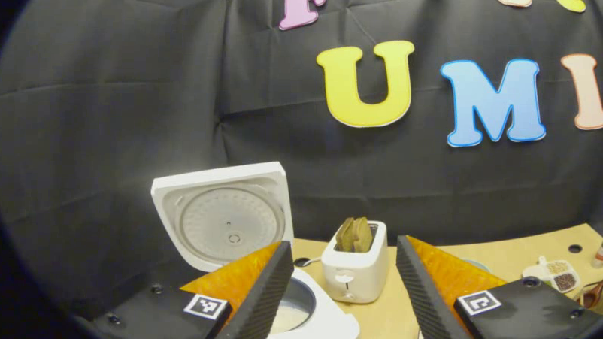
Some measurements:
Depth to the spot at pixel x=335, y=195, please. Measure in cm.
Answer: 92.1
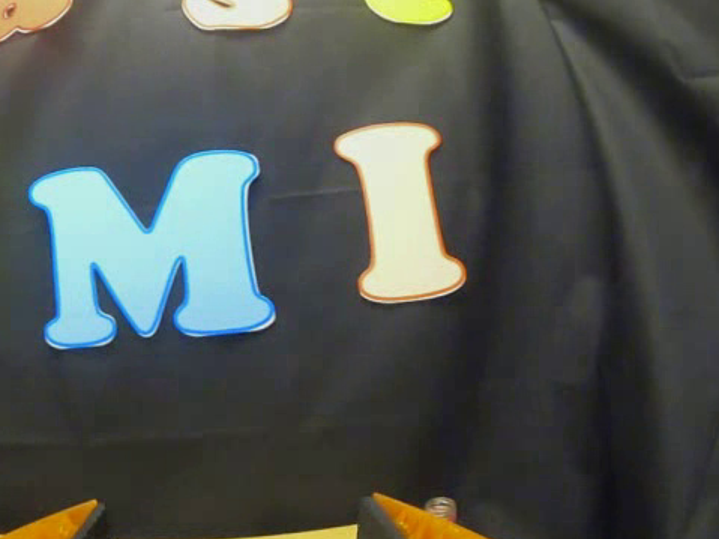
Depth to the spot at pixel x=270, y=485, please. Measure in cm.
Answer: 63.0
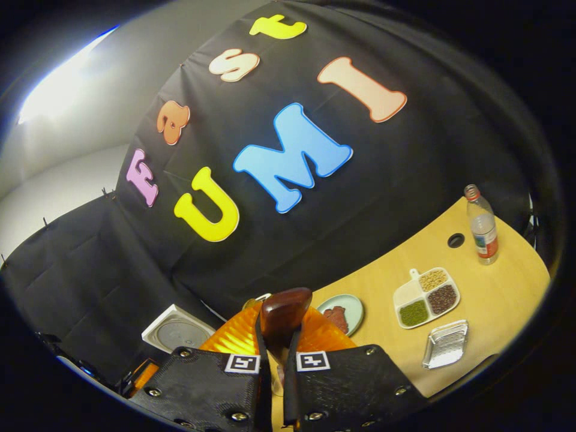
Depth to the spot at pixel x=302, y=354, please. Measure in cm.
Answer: 6.1
